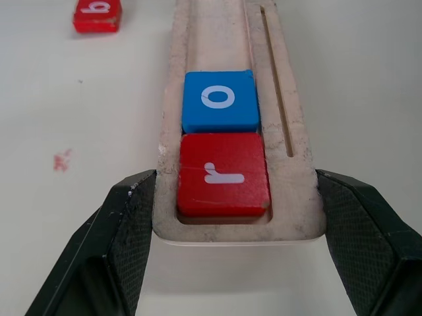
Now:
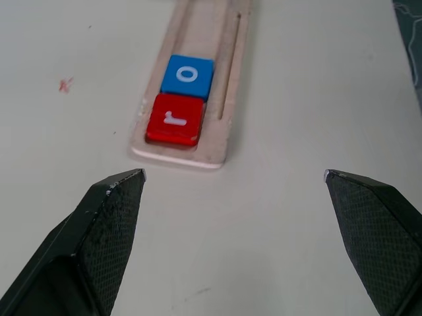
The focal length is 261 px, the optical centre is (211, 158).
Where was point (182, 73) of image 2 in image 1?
[210, 96]
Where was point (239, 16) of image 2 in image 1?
[262, 10]
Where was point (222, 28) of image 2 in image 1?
[245, 28]
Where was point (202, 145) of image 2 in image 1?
[280, 207]
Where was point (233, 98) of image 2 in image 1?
[298, 118]
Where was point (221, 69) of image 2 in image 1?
[264, 80]
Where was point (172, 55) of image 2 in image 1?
[187, 73]
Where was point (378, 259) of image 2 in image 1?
on the gripper
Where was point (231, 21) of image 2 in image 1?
[253, 17]
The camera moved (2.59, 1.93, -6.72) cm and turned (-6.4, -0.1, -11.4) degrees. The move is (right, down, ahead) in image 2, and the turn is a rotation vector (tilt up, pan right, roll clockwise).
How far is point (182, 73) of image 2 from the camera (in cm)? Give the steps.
Match in image 1: (210, 96)
Lens distortion: small
Without the rotation = (210, 96) rotated by (6.4, 0.1, 11.4) degrees = (226, 66)
Parallax in x = 226 - 182 = 44 px
Pixels from centre = 226 - 211 = 15 px
Depth = (focal length * move right - pixels from centre * move ahead) / parallax = (261 * 2.59 - 15 * (-6.72)) / 44 = (675.99 - (-100.8)) / 44 = 776.79 / 44 = 17.7 cm
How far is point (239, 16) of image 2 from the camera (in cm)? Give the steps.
Match in image 1: (262, 10)
Lens distortion: small
Without the rotation = (262, 10) rotated by (6.4, 0.1, 11.4) degrees = (299, -17)
Parallax in x = 299 - 239 = 60 px
Pixels from centre = 299 - 211 = 88 px
Depth = (focal length * move right - pixels from centre * move ahead) / parallax = (261 * 2.59 - 88 * (-6.72)) / 60 = (675.99 - (-591.36)) / 60 = 1267.35 / 60 = 21.1 cm
